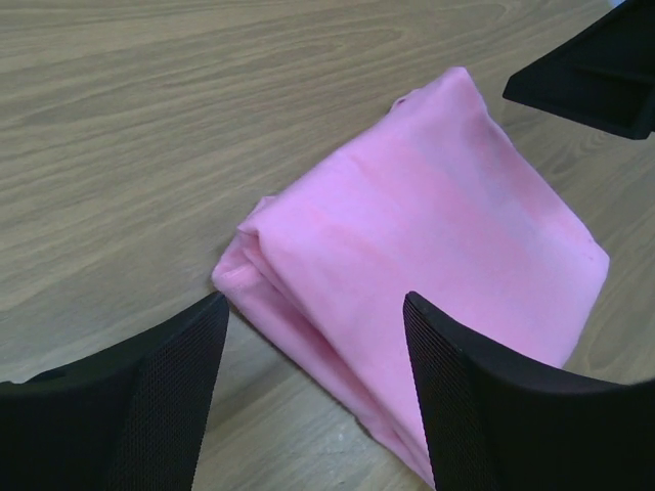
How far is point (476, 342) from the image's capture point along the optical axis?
0.095m

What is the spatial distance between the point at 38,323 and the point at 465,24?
0.398 m

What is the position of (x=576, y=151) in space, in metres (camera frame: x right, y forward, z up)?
(0.236, 0.379, 0.094)

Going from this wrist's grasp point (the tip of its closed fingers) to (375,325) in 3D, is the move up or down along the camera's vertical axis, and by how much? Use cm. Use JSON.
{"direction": "down", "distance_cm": 2.2}

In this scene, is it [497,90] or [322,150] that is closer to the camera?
[322,150]

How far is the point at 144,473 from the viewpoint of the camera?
0.278 ft

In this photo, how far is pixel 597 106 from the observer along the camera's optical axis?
19.2 cm

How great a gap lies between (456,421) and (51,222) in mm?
199

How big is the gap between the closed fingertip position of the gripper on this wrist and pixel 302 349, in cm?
7.4

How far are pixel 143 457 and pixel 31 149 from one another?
183 millimetres

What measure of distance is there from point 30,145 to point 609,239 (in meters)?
0.438

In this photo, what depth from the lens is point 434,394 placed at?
108 millimetres

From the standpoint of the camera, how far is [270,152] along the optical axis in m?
0.249

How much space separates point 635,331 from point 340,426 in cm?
28.4

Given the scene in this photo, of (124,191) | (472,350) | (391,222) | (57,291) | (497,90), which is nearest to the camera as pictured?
(472,350)

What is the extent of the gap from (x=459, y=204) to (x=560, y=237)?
8.7cm

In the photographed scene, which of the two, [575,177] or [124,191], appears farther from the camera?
[575,177]

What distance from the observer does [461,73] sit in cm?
27.6

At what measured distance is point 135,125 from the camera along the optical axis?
22.0 centimetres

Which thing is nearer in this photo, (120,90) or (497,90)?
(120,90)

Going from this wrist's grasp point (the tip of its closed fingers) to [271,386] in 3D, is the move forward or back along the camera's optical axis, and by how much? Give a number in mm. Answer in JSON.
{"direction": "forward", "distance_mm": 62}

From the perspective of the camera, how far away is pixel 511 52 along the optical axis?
38.1cm

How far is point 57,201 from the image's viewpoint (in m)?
0.195

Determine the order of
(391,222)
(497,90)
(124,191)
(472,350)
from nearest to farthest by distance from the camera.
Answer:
(472,350) < (124,191) < (391,222) < (497,90)

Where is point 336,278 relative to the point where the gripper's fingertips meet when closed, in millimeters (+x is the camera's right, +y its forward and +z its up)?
(10, 66, 4)

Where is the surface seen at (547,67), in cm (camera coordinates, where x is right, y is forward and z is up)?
(11.4, 20.8, 9.6)

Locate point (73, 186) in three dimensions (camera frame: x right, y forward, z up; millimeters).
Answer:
(-129, 200, 32)
